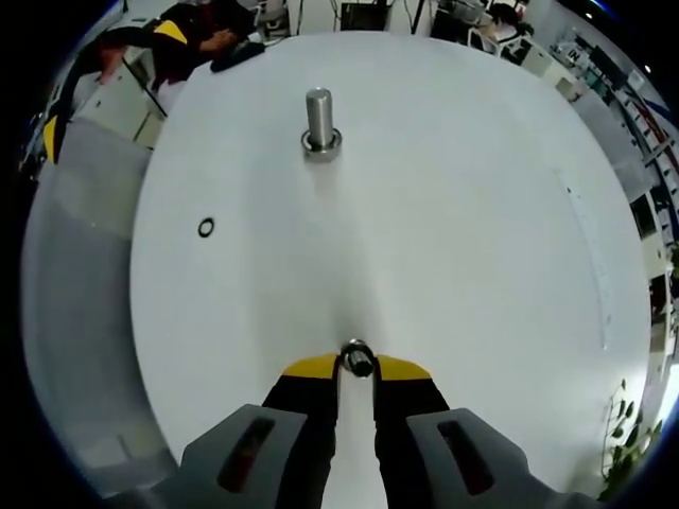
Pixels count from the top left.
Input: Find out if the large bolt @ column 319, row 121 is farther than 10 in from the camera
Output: nope
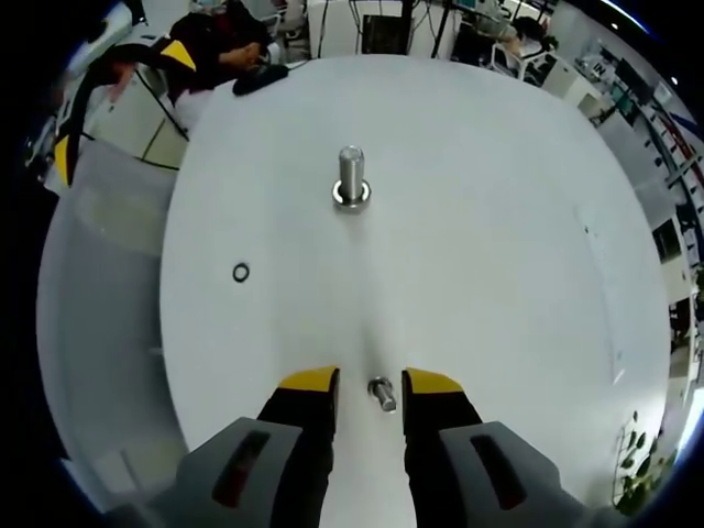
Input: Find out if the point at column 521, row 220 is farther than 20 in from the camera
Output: nope
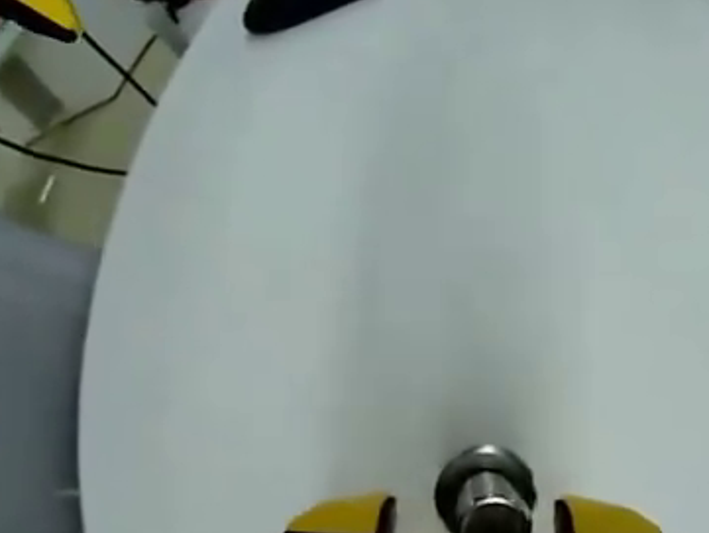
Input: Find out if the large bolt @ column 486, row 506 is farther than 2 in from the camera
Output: yep
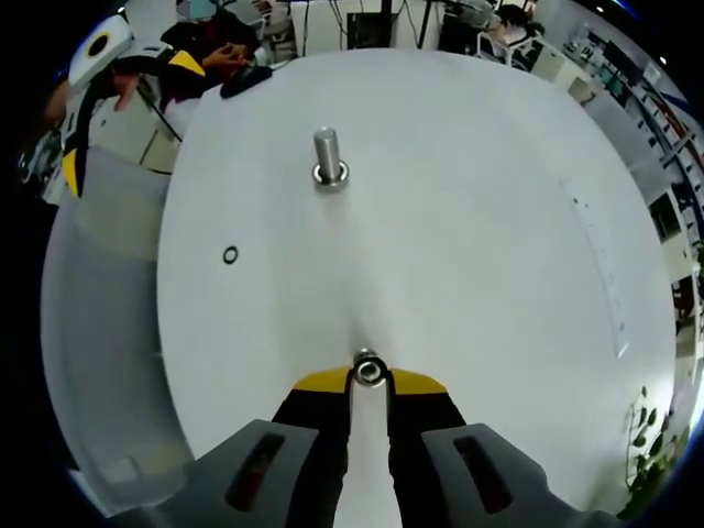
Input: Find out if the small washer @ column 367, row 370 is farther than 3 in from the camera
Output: yep
